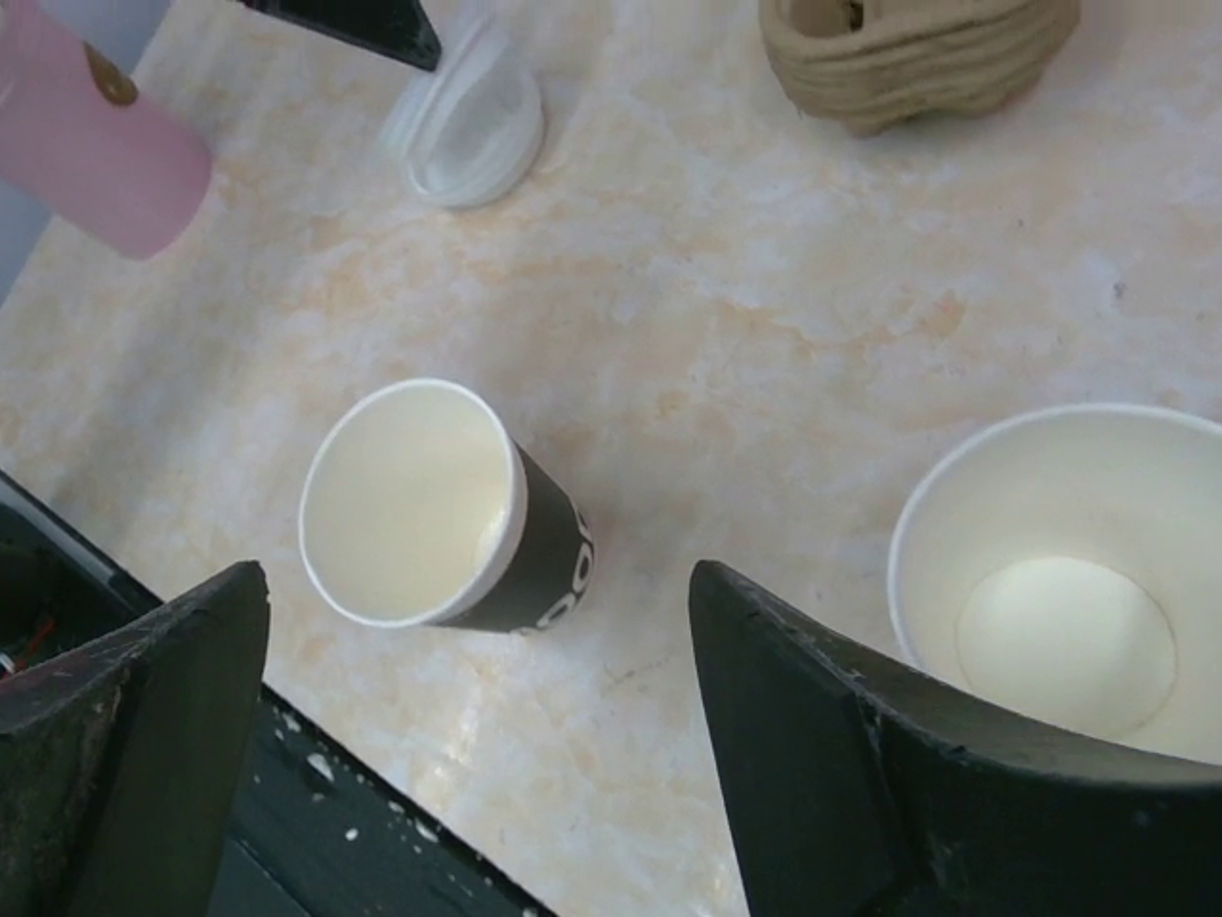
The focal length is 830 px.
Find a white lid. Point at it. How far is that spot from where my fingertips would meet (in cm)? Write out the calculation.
Where the fingertips would meet: pixel (478, 578), depth ≈ 14.9 cm
White lid: pixel (463, 128), depth ≈ 42.9 cm
Ahead = object depth − fingertip depth = 42.9 − 14.9 = 28.0 cm
Right of the fingertips ≈ -1.6 cm
Down from the fingertips ≈ -19.5 cm
Total distance = √(ahead² + right² + down²) = √(28.0² + (-1.6)² + (-19.5)²) = 34.2 cm
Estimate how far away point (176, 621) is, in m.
0.109
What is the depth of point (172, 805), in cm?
10.3
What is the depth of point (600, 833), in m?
0.325
